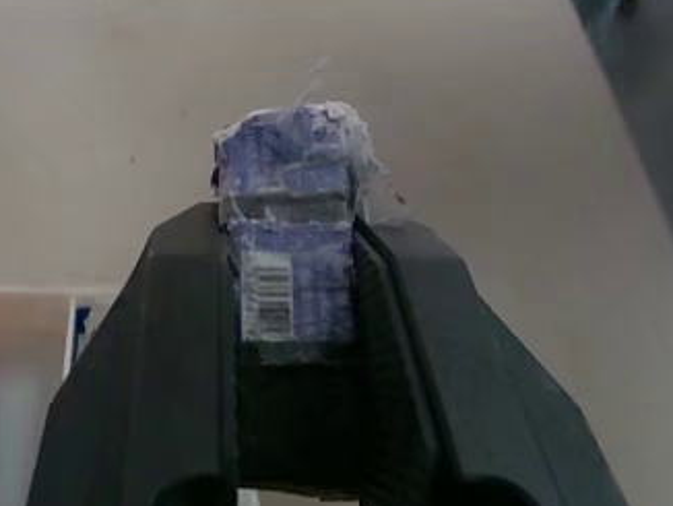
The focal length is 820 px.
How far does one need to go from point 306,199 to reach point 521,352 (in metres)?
0.029

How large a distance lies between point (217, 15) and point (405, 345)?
0.222m

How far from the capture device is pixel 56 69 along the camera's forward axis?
0.242 m

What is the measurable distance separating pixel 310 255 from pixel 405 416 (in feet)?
0.076

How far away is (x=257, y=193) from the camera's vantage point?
9.0 centimetres

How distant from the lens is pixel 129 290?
7.3 centimetres

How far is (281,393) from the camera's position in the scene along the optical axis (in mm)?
79

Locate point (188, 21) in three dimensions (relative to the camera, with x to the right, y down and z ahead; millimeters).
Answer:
(-49, -78, 265)

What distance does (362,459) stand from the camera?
79 millimetres

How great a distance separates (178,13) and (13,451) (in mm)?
160

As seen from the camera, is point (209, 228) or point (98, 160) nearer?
point (209, 228)

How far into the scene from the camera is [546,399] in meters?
0.069

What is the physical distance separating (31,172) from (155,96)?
0.047 metres

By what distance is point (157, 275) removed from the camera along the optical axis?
0.074 metres

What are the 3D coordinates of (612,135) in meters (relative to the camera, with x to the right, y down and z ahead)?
(0.084, -0.037, 0.261)

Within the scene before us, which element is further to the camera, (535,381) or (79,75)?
(79,75)

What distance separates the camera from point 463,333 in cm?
7.1

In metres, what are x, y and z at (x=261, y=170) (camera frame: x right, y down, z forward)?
(-0.009, -0.009, 0.092)

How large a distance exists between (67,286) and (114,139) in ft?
0.173

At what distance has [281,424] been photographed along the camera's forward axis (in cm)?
7.9
